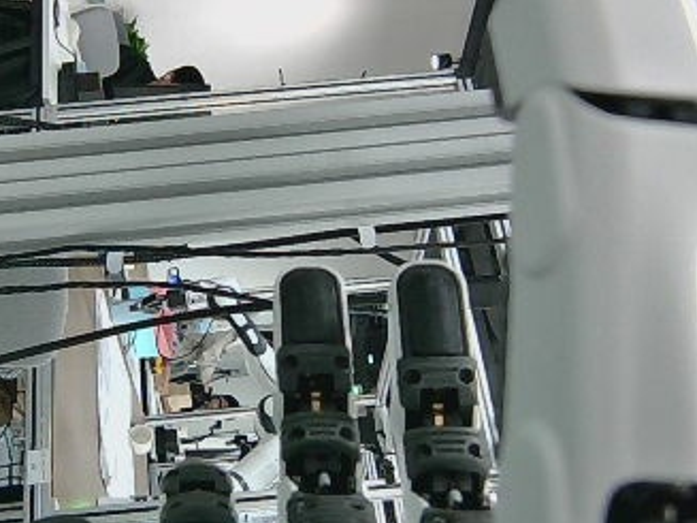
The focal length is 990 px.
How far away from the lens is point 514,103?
9.0 centimetres

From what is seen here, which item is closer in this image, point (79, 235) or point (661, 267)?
point (661, 267)

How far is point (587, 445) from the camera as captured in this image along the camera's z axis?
77 millimetres

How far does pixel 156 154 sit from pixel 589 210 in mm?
414

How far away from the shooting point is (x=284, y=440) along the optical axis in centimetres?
22.2

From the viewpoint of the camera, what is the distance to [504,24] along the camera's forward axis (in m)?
0.093

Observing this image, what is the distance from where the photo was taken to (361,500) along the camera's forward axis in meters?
0.218

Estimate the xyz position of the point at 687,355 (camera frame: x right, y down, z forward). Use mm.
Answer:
(25, 7, 78)

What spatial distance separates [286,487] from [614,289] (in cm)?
17.7

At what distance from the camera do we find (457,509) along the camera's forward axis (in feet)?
0.699

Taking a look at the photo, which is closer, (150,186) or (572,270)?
(572,270)

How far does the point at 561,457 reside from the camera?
7.8 centimetres

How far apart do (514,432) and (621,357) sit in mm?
11

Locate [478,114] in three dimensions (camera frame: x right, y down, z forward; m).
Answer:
(0.063, -0.073, 0.503)

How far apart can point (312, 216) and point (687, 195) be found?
406 mm

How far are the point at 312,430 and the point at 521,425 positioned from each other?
14.3 cm

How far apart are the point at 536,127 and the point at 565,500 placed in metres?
0.031

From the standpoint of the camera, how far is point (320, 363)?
0.233 metres

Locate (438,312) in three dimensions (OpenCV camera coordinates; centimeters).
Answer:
(2.0, 1.2, 23.1)

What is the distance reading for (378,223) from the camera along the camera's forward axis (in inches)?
19.48
